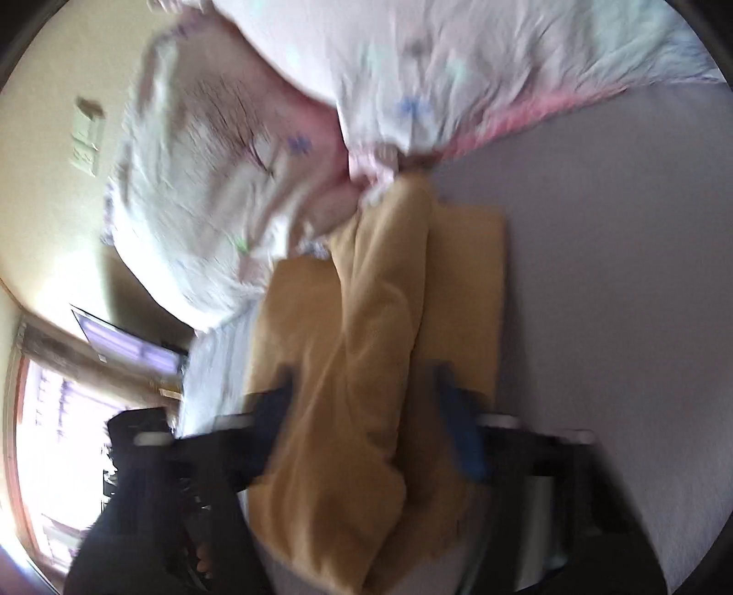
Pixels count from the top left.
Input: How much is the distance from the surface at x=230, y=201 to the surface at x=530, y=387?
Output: 11.8in
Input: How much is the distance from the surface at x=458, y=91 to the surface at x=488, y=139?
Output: 2.4in
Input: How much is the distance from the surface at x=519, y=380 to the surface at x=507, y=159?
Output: 6.2in
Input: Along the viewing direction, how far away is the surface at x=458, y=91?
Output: 5.6in
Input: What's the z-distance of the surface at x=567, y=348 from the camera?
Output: 4.2in
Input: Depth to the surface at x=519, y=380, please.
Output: 4.7in
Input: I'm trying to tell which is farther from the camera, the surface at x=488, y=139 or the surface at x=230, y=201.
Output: The surface at x=230, y=201
